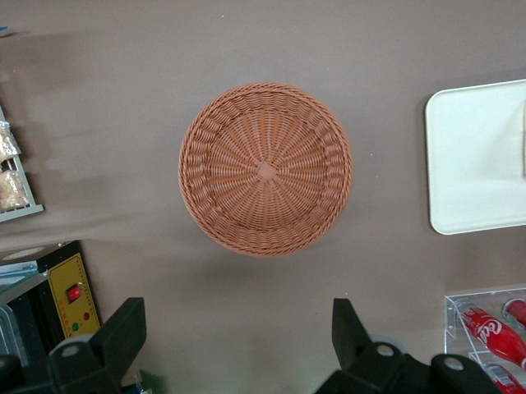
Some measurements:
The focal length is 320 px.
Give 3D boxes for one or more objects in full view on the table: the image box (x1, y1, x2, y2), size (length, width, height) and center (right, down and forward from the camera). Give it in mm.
1. round wicker basket: [179, 83, 353, 257], [283, 282, 56], [4, -45, 561] mm

